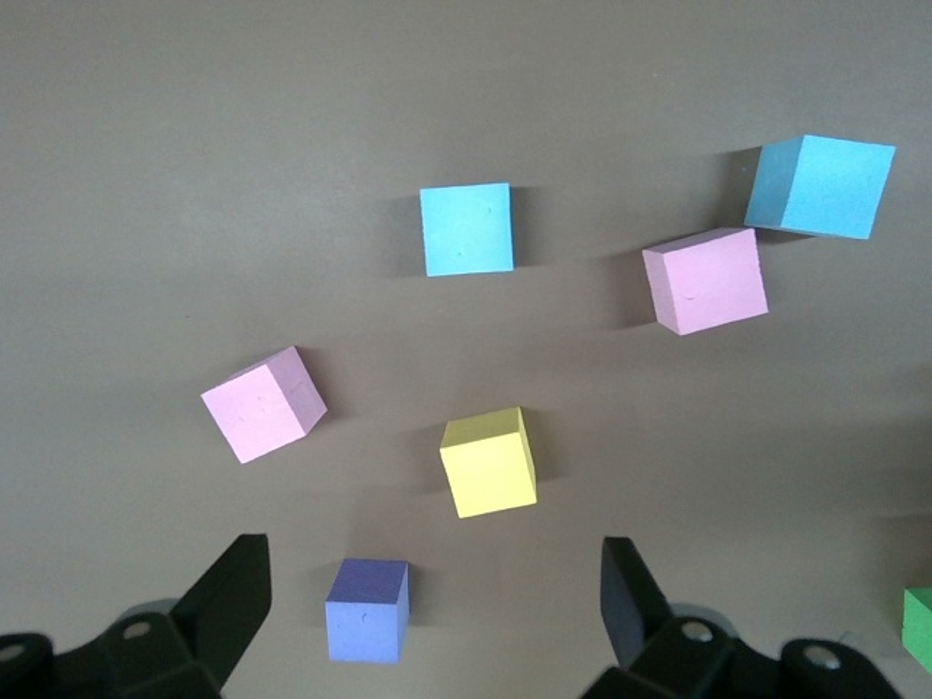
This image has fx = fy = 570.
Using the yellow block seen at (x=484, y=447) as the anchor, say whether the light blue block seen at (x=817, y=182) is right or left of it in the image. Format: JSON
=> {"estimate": "right"}
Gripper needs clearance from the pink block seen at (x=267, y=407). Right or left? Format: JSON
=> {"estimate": "right"}
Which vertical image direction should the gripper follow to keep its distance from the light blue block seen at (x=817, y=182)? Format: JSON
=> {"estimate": "down"}
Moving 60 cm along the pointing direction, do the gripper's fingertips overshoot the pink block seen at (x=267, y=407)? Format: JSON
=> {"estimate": true}
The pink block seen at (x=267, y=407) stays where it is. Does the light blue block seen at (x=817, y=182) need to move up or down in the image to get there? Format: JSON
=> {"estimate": "down"}
